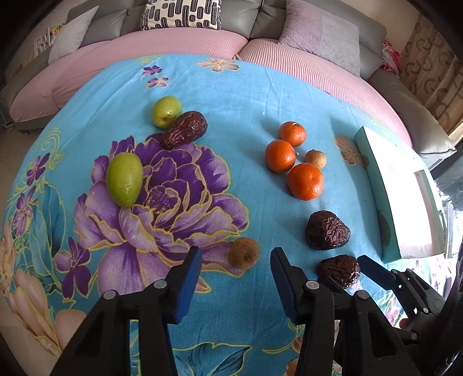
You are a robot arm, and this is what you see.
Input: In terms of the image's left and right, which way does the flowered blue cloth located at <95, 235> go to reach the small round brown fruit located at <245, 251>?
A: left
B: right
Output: B
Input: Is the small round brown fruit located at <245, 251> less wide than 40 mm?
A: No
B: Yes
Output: B
